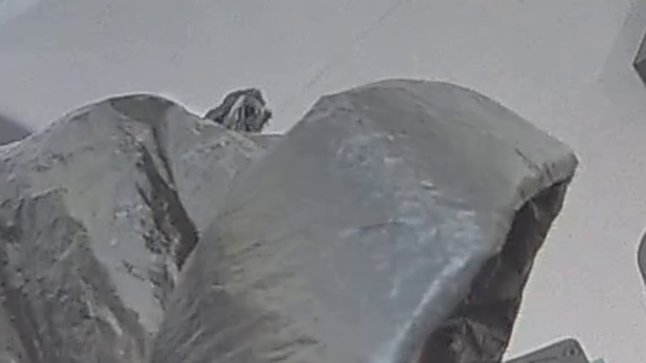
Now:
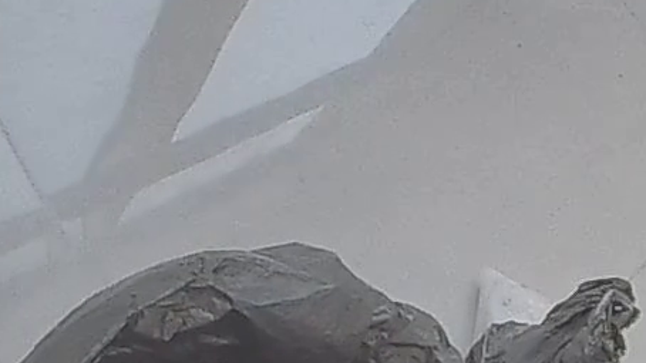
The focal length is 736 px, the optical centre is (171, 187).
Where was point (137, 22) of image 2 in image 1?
out of view
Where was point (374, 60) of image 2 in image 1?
out of view
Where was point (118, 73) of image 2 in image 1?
out of view
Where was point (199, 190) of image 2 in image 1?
out of view
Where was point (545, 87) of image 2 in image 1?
out of view
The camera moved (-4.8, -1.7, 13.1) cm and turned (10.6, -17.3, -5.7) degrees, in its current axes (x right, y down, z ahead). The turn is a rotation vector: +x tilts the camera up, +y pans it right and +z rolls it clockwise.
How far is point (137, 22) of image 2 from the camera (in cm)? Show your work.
In image 1: out of view, so can't triangulate
Estimated depth: about 63.8 cm
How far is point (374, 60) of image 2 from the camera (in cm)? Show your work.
In image 1: out of view, so can't triangulate
Estimated depth: about 69.1 cm
